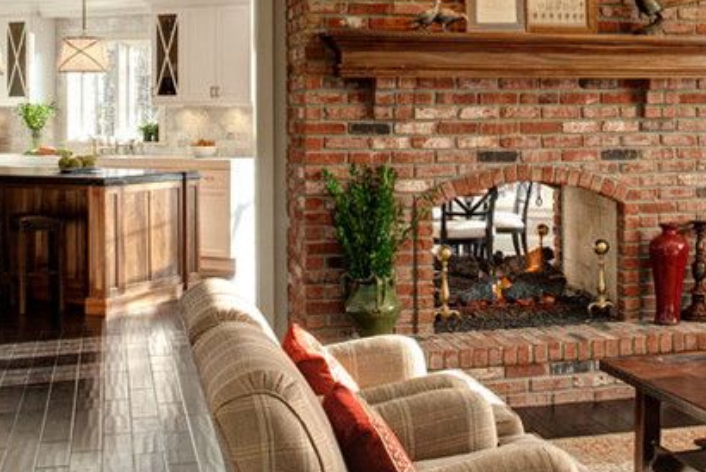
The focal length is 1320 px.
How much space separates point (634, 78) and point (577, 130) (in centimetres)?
38

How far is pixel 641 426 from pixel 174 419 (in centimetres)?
236

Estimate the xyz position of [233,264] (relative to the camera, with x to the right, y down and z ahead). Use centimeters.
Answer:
(-102, 26, 1181)

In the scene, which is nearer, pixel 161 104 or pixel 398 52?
pixel 398 52

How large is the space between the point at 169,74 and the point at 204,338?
9.88m

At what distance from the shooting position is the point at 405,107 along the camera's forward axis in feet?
20.8

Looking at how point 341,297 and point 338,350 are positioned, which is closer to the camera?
point 338,350

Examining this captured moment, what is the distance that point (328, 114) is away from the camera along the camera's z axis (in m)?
6.28

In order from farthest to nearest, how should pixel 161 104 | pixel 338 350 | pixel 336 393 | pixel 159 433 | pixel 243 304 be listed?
pixel 161 104 → pixel 159 433 → pixel 338 350 → pixel 243 304 → pixel 336 393

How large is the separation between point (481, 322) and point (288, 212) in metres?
1.10

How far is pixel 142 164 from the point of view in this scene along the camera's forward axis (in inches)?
471

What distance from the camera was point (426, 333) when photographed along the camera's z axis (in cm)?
632

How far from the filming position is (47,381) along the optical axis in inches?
275

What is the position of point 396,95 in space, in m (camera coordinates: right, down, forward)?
(0.21, -0.66, 6.32)

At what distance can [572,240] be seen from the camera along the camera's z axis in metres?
7.25

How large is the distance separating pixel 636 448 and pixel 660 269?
2.17 m

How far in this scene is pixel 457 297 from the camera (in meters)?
6.86

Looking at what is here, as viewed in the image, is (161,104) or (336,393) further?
(161,104)

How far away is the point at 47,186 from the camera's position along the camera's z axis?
31.1 ft

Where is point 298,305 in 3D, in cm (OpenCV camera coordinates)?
(-25, 34, 646)

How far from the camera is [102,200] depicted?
30.5 ft

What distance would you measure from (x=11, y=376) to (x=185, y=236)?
366 cm

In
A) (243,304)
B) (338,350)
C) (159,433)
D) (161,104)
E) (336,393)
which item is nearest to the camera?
(336,393)
